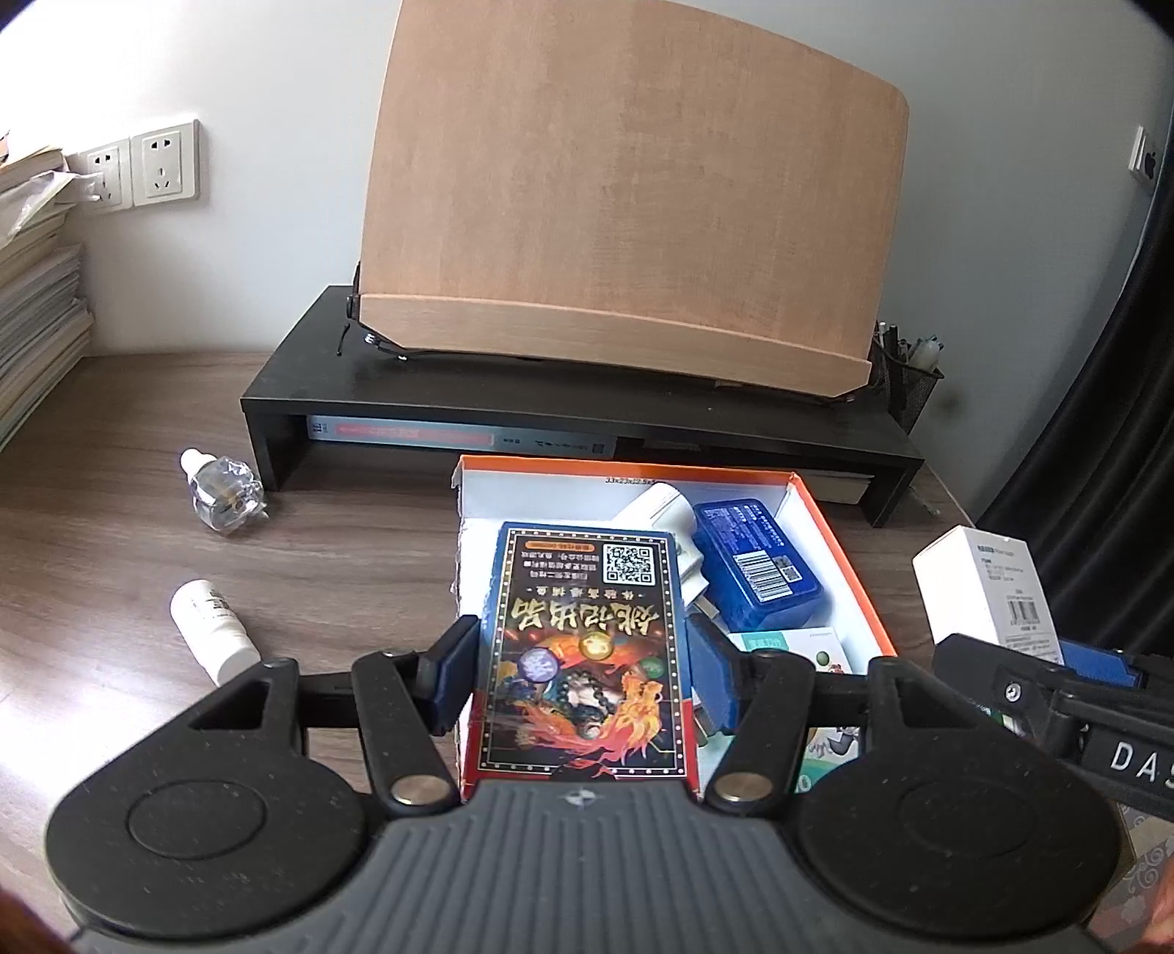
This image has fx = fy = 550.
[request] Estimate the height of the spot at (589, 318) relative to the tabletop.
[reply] 11.3 cm
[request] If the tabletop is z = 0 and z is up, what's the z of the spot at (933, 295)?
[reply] 15.9 cm
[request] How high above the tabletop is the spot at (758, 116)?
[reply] 27.1 cm
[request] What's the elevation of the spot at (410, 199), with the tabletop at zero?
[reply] 17.7 cm
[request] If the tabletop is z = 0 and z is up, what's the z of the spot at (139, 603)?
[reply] 0.0 cm
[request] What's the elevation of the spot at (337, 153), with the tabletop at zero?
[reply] 19.5 cm
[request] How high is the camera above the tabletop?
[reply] 25.2 cm
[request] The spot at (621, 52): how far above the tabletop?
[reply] 29.4 cm
